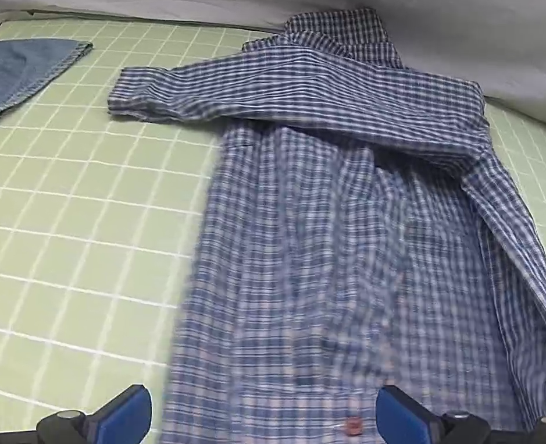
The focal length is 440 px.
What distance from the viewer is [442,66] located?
0.62 metres

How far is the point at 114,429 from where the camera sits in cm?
9.9

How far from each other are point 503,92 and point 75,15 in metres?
0.70

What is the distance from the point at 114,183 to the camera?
38.6cm

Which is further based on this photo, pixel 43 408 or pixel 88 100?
pixel 88 100

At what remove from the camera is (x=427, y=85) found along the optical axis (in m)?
0.50

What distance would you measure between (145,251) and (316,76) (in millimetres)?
267

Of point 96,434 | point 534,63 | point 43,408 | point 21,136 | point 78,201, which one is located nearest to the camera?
point 96,434

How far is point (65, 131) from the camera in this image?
0.43m

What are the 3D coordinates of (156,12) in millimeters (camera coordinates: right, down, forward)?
(-179, -339, 616)

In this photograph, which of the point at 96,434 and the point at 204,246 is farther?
the point at 204,246

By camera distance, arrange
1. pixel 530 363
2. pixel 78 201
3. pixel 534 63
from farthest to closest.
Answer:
pixel 534 63 → pixel 78 201 → pixel 530 363

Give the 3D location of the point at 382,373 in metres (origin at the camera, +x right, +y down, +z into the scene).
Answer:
(0.075, 0.101, 0.275)

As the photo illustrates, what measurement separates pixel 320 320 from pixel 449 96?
1.197 feet

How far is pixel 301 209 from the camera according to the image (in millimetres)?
357

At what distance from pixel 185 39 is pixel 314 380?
521mm

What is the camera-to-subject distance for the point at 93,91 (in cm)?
48.3

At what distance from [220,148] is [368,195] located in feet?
0.49

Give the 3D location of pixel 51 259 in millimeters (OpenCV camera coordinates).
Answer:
(-181, 26, 322)

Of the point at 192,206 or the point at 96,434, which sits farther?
the point at 192,206

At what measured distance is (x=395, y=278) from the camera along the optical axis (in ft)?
1.11

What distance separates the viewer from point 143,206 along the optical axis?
371 mm

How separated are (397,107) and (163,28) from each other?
383mm
